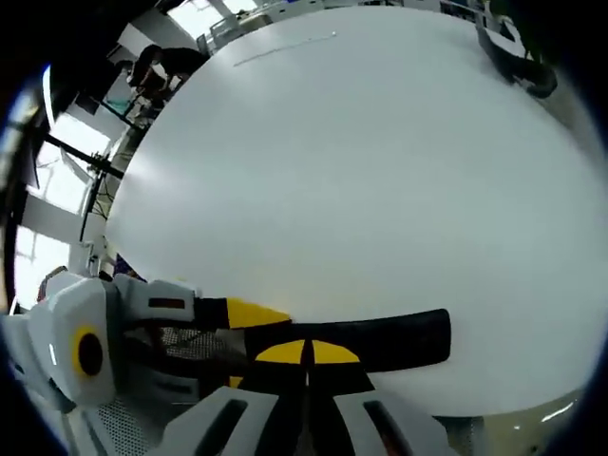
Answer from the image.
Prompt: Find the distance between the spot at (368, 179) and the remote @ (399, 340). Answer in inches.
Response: 5 inches

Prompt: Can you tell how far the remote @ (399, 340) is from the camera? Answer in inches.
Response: 4 inches

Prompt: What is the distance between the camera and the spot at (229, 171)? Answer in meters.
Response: 0.23 meters

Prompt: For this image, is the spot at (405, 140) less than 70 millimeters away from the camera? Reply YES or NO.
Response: NO

